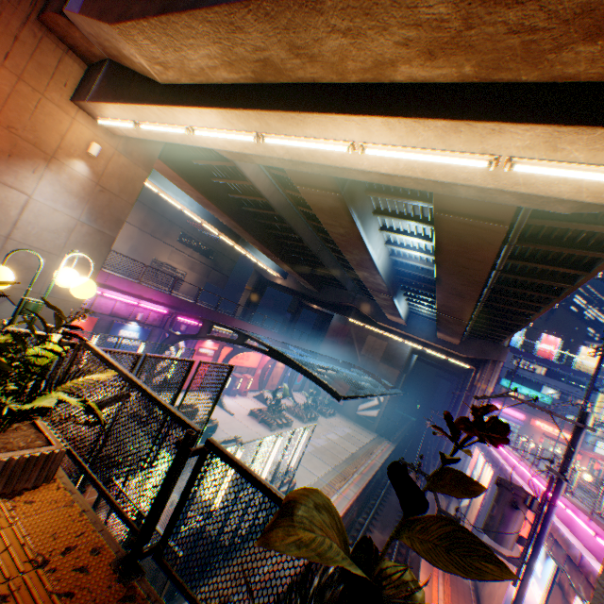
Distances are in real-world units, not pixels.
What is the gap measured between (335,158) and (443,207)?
442cm

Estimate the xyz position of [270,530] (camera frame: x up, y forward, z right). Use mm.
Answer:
(-711, 938, -98)

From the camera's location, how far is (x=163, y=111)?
7844 mm

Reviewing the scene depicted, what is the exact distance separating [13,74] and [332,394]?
52.3ft

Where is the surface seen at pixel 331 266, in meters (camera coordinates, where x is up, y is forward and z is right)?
(3.61, 30.81, 3.03)

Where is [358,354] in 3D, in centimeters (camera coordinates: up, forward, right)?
(-778, 4484, 834)

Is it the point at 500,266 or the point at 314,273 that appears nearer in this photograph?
the point at 500,266

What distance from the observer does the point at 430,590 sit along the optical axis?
14.4m

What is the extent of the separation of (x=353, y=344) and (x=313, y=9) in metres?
43.2

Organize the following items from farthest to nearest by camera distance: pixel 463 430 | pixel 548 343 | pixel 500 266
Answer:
pixel 548 343 → pixel 500 266 → pixel 463 430

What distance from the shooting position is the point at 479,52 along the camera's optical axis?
3.96 metres

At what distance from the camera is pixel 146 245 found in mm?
40000

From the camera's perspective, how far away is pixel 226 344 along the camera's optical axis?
27.7 m

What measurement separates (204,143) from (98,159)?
532 cm

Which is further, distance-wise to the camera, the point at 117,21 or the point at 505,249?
the point at 505,249

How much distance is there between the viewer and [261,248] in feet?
90.3

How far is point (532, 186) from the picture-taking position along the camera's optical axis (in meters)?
4.88

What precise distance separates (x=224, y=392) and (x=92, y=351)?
84.5 feet

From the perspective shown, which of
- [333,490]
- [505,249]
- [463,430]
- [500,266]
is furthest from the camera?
[333,490]

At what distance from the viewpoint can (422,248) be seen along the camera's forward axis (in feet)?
54.1

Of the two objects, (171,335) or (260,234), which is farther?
(260,234)

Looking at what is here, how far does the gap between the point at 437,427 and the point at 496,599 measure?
18.8 meters

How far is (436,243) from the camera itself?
1163 cm
